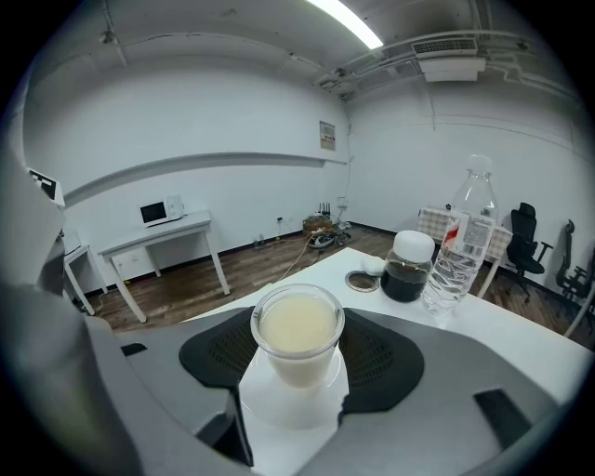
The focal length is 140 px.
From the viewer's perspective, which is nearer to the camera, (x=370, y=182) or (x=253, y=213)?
(x=253, y=213)

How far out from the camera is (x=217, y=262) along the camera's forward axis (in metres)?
1.132

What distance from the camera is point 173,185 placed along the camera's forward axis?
4.509 feet

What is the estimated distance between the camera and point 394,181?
222.0 centimetres

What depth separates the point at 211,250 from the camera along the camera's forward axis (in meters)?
1.076

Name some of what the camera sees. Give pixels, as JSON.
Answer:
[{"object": "dish", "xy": [278, 409]}, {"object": "cup", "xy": [298, 336]}]

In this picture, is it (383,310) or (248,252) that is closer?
(383,310)

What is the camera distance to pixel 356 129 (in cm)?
245.6

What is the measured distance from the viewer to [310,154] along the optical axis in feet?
7.421

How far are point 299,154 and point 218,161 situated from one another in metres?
1.281

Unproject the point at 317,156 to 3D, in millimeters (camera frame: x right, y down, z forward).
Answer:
(365, -1559, 2364)

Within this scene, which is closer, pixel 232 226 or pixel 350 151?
pixel 232 226

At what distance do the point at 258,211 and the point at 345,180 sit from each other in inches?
83.57

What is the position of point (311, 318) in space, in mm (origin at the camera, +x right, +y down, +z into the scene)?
(9, 49, 81)

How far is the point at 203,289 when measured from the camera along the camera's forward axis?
1335mm

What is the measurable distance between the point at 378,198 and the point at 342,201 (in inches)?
33.02

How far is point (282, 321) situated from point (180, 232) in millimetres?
1198

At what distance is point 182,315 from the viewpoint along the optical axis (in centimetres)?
98.5
